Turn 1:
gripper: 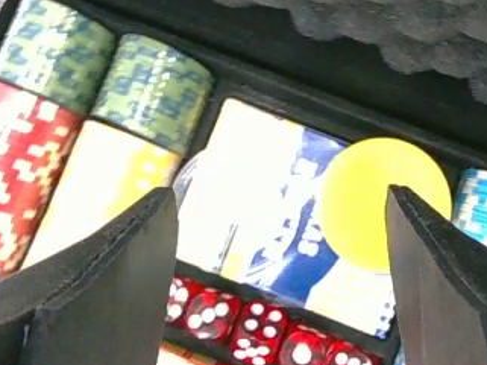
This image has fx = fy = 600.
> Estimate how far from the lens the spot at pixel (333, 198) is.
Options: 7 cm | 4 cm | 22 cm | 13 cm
22 cm
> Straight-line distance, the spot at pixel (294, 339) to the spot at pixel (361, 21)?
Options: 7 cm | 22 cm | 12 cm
12 cm
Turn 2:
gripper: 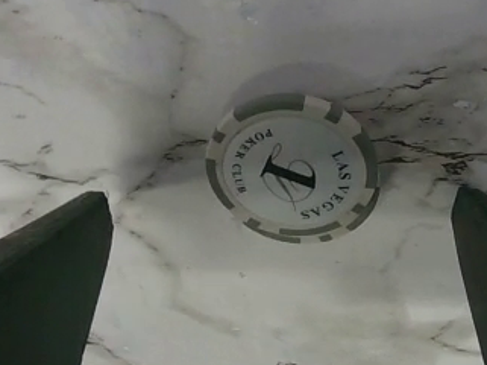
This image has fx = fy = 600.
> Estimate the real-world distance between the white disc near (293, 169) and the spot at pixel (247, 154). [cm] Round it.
1 cm
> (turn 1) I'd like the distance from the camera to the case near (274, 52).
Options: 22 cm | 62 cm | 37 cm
22 cm
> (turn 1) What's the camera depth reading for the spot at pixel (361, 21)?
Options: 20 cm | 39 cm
20 cm
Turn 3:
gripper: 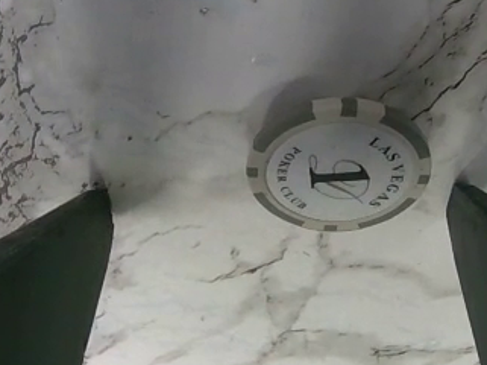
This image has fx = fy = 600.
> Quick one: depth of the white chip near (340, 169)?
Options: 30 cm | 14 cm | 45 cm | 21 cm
14 cm
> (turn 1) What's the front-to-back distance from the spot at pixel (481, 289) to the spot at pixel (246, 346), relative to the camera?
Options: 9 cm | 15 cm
15 cm
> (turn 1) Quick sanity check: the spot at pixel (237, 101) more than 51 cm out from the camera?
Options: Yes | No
No
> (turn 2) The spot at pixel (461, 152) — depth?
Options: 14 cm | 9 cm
14 cm
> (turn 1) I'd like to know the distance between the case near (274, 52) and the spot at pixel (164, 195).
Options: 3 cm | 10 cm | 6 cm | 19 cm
10 cm
